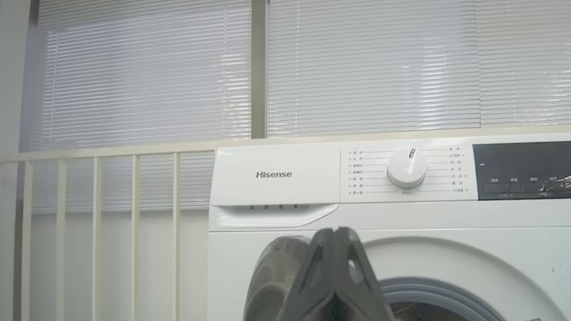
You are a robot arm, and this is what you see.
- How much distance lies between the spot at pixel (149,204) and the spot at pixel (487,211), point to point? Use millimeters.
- 1045 mm
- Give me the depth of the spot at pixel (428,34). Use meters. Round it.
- 1.15 m
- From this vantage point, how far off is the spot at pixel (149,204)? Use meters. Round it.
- 1.20 m
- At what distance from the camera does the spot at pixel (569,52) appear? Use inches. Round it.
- 41 in
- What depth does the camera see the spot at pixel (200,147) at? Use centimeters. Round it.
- 112 cm
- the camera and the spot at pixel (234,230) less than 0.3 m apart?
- nope
